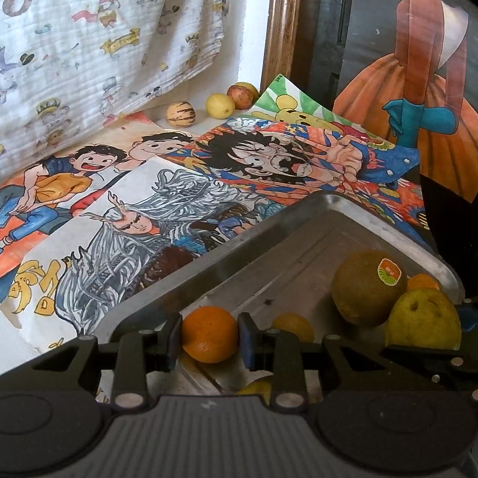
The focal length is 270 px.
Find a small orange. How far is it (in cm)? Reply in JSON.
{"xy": [209, 339], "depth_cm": 13.4}
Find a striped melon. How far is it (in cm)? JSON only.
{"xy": [180, 114], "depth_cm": 42.6}
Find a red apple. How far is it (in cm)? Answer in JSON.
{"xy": [241, 96], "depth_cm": 55.1}
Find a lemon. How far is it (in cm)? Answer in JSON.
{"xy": [219, 106], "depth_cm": 48.2}
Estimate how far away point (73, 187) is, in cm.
29.1
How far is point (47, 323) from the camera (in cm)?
15.7
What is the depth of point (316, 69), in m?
0.684
